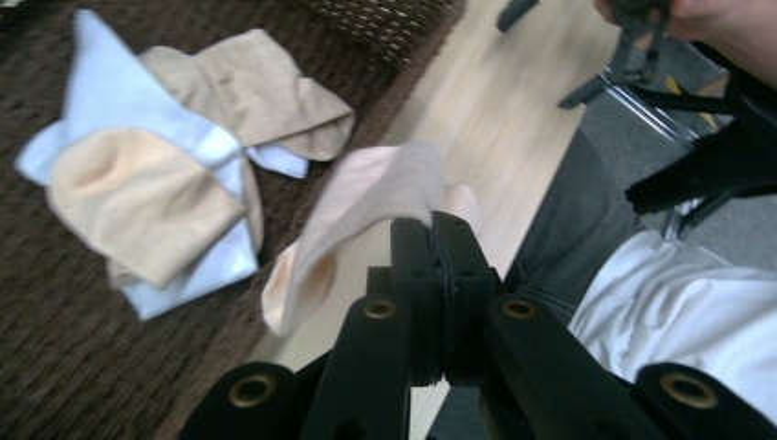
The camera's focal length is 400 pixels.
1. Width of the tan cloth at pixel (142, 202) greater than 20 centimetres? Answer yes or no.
No.
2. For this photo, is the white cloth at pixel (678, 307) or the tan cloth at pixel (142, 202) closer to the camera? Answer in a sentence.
The tan cloth is closer to the camera.
